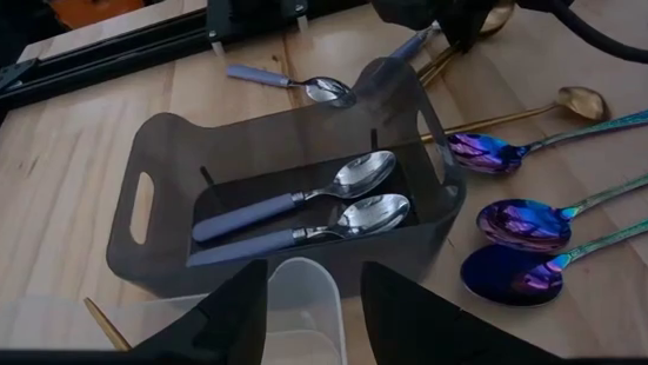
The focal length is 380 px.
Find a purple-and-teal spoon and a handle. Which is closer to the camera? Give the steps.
Purple-and-teal spoon: pixel (526, 225), depth ≈ 22.4 cm
Handle: pixel (278, 240), depth ≈ 27.2 cm
Comparison: 22.4 < 27.2
Closer to the camera: purple-and-teal spoon
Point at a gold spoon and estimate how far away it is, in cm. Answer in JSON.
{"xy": [581, 99], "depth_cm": 28.1}
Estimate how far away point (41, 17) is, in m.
2.274
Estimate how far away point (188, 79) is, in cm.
44.7
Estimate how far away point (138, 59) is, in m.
0.479
